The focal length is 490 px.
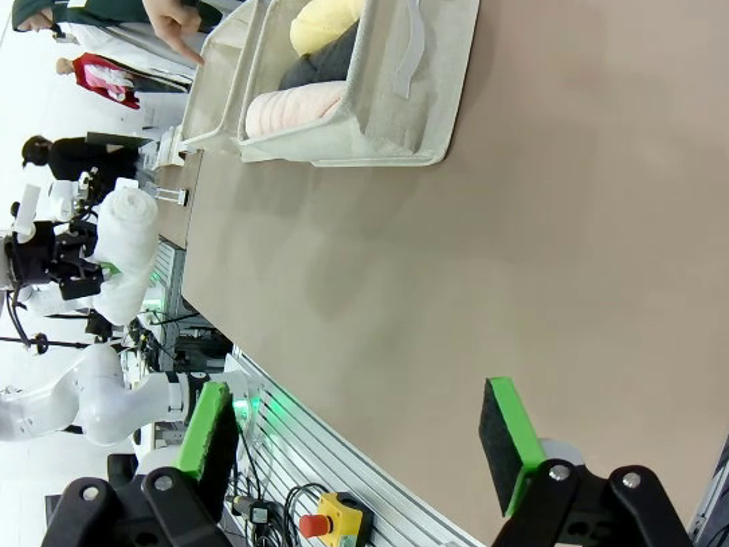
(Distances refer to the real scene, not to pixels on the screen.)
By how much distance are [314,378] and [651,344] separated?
417 millimetres

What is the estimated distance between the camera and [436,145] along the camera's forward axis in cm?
44.7

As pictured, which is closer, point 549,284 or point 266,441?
point 549,284

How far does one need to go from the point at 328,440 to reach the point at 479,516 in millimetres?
504

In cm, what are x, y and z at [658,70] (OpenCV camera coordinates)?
(20.9, -14.4, 28.1)

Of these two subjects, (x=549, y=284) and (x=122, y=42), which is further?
(x=122, y=42)

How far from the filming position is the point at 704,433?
233mm

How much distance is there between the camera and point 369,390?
50.5cm

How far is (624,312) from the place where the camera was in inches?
11.55

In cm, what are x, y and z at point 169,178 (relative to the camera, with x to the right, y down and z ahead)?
(-100.9, -49.5, 236.0)

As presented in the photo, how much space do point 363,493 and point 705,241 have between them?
0.65 m

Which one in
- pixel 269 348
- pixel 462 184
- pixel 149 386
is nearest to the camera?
pixel 462 184

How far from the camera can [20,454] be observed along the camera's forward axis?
3.23 meters

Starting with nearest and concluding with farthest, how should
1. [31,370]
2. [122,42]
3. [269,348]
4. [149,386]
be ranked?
[269,348], [149,386], [122,42], [31,370]

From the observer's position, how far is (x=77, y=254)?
60.2cm

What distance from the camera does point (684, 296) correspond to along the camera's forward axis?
0.851 feet

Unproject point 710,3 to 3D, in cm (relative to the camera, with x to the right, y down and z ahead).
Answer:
(24.5, -19.1, 24.2)

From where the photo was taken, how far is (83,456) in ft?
11.78

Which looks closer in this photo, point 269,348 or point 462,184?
point 462,184

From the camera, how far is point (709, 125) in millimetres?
249

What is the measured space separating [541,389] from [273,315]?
467 mm

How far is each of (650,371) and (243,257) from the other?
2.312ft

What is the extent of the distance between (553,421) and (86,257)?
61.5 centimetres
